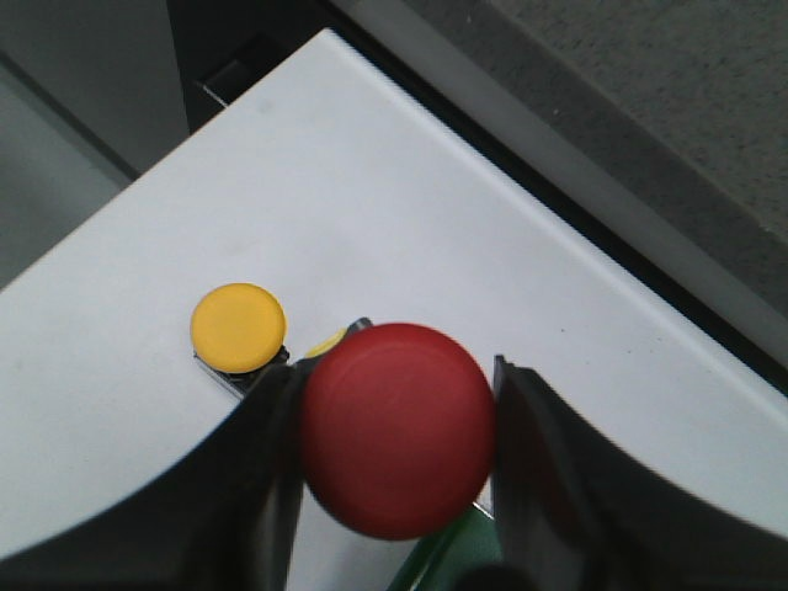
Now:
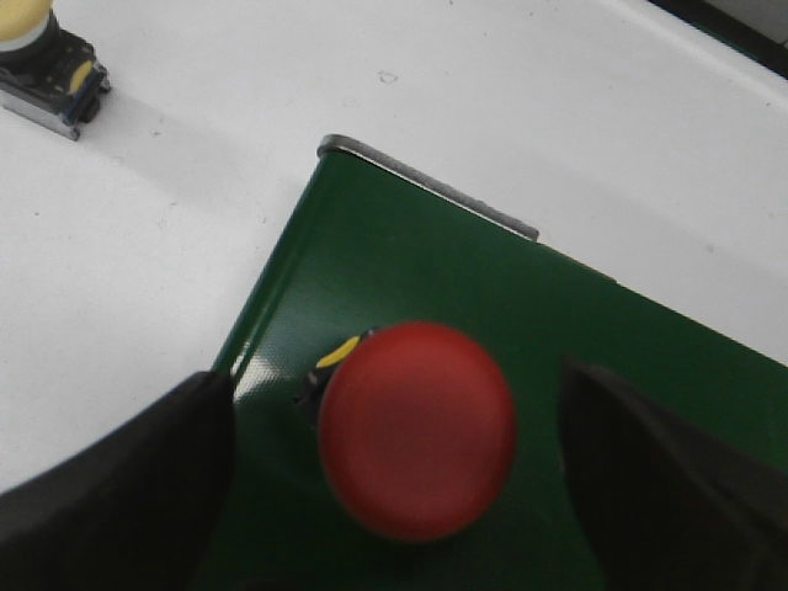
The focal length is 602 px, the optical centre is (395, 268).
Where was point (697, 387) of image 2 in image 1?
out of view
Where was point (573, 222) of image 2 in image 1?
hidden
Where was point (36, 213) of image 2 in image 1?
hidden
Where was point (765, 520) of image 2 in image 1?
on the gripper
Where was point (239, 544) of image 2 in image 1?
out of view
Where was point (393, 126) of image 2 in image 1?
hidden
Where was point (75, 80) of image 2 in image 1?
hidden
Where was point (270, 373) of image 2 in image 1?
out of view
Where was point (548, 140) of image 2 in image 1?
hidden
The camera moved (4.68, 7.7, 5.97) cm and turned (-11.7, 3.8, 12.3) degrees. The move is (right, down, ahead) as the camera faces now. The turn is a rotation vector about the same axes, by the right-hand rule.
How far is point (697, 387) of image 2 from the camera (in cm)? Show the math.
In image 1: out of view, so can't triangulate
Depth ≈ 20.9 cm
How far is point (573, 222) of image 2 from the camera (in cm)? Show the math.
In image 1: hidden, so can't triangulate
Depth ≈ 29.2 cm
